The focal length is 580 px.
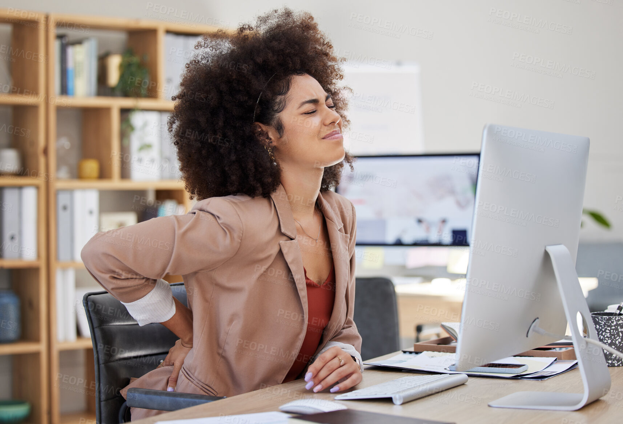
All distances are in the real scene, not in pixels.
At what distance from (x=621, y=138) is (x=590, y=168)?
24cm

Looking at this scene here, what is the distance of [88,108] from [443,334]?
2.29 meters

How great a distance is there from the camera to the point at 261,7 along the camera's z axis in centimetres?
380

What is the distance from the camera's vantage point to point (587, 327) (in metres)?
1.10

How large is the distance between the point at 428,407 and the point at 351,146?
9.43 feet

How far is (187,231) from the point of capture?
1.26 meters

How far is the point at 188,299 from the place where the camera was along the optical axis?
57.6 inches

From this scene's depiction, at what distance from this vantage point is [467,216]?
2807 mm

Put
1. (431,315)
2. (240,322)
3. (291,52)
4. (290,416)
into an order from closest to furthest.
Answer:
1. (290,416)
2. (240,322)
3. (291,52)
4. (431,315)

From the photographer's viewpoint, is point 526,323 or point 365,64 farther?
point 365,64

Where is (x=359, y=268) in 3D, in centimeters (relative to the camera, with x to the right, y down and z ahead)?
(32, 38, 388)

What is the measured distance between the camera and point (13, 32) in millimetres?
3109

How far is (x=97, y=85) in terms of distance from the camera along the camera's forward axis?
10.9ft

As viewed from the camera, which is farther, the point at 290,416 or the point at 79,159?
the point at 79,159

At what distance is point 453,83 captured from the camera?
3742mm

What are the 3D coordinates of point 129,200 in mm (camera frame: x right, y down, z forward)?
(-1094, -67, 3471)

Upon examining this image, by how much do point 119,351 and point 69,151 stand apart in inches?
88.8

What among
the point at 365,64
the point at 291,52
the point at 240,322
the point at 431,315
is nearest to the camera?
the point at 240,322

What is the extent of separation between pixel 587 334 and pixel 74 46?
112 inches

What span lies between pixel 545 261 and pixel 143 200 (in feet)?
9.19

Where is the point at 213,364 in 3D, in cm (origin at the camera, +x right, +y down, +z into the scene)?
(-23, 35, 134)

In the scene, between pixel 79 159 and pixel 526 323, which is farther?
pixel 79 159

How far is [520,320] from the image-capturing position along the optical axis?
1059 mm
